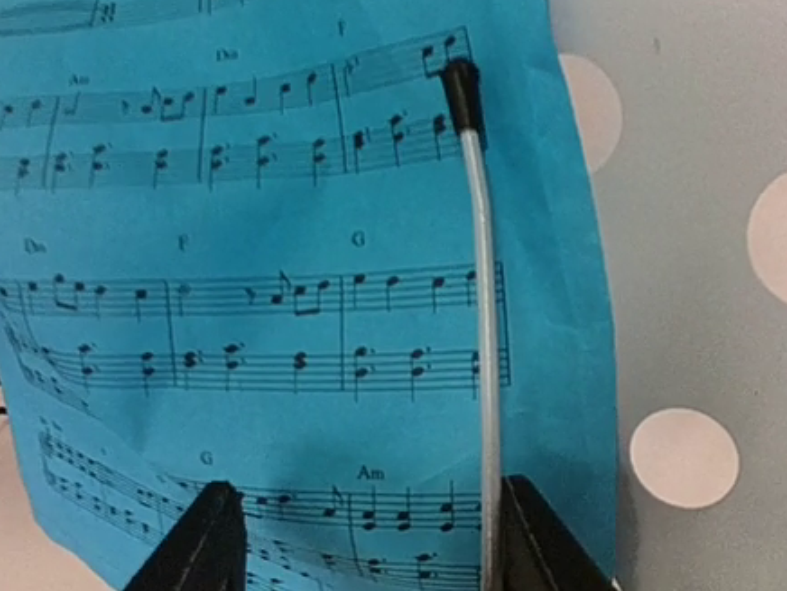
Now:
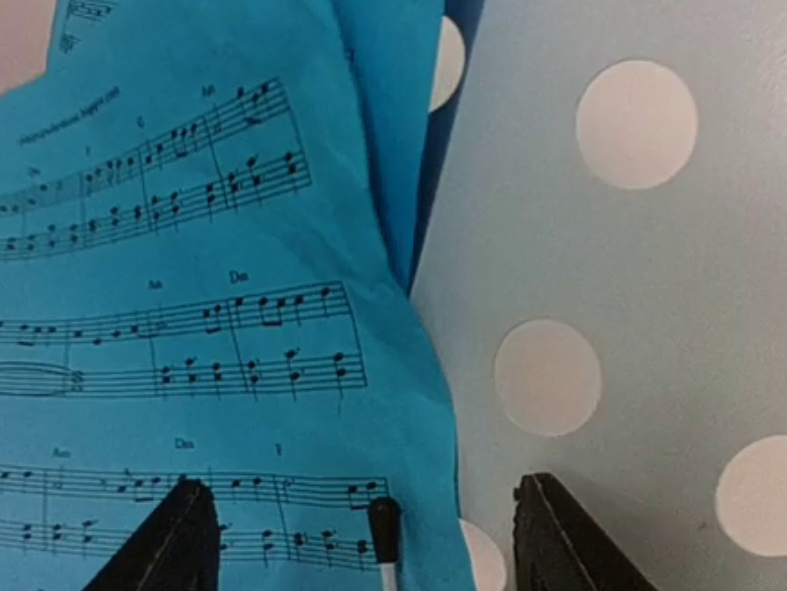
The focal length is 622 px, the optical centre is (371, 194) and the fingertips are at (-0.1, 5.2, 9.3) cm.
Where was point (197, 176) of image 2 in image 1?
out of view
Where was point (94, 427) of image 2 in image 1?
[121, 53]
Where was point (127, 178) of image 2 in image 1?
out of view
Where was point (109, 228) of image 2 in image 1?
out of view
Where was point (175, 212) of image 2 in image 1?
out of view
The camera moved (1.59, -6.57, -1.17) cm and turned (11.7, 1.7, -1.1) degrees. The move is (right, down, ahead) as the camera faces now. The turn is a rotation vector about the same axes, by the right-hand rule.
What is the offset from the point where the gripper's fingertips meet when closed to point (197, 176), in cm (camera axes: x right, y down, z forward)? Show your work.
Same point in image 1: out of view, so can't triangulate
Depth ≈ 14.9 cm
Right of the camera = (x - centre x) × depth / focal length = (197 - 371) × 14.9 / 622 = -4.2 cm
Down from the camera = (y - centre y) × depth / focal length = (176 - 194) × 14.9 / 622 = -0.4 cm
From the fingertips = (right, down, depth) - fingertips = (-4.2, -0.4, 14.9) - (-0.1, 5.2, 9.3) = (-4.1, -5.6, 5.6) cm
Between the fingers? no
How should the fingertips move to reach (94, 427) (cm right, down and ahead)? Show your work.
Same point in image 1: (121, 53)
Lens distortion: too large to triangulate
Depth ≈ 14.6 cm
Right of the camera ≈ -7.4 cm
Down from the camera ≈ 6.2 cm
From the fingertips = (right, down, depth) - fingertips = (-7.4, 6.2, 14.6) - (-0.1, 5.2, 9.3) = (-7.3, 1.0, 5.3) cm
Between the fingers? no
